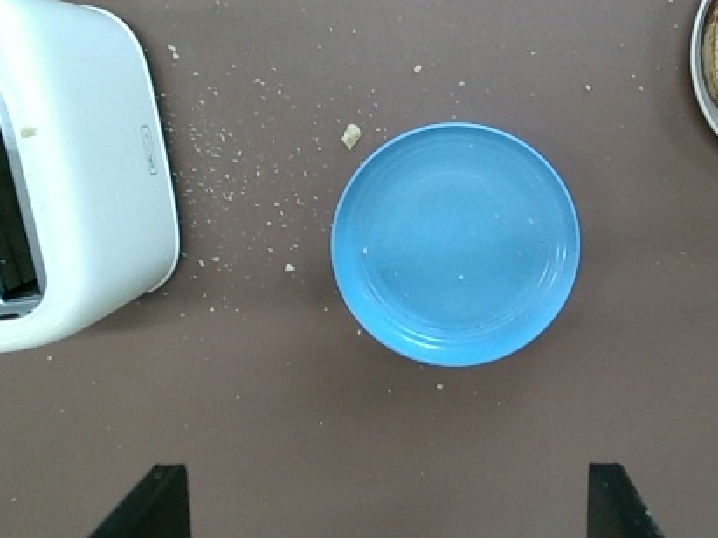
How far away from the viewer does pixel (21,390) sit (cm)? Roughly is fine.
63 cm

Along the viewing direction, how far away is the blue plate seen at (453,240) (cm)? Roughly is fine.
55 cm

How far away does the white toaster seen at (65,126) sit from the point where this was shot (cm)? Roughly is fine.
42 cm

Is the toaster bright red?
No, it's white.

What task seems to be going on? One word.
Toasting

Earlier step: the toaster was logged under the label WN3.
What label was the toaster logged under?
The toaster was logged under the label WN3.

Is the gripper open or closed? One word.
Open

